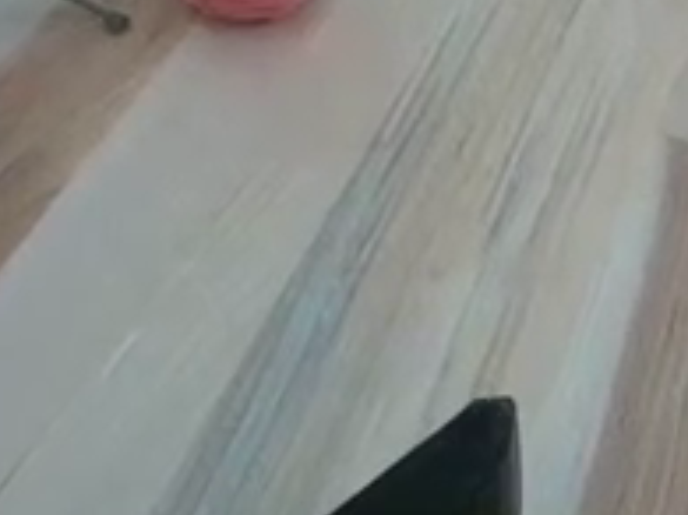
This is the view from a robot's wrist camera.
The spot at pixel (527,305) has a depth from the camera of 7 inches.
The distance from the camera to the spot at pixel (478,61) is 8 inches.
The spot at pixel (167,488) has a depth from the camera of 6 inches.
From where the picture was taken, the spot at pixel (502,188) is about 7 inches away.
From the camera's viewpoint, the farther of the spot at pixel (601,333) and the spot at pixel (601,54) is the spot at pixel (601,54).
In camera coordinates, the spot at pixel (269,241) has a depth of 7 inches.
